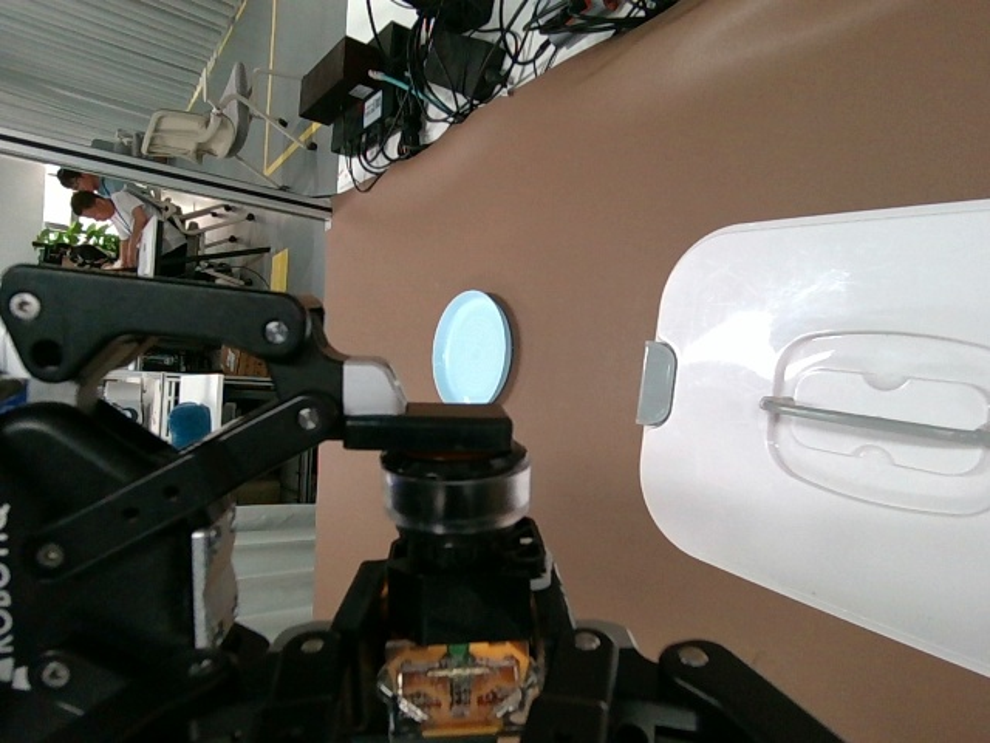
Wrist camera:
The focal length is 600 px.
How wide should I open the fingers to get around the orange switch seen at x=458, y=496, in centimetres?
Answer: Something like 1.6 centimetres.
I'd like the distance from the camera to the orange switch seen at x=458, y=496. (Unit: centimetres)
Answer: Looks like 12.4 centimetres.
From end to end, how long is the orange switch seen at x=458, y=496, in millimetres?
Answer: Roughly 32 millimetres at its longest.
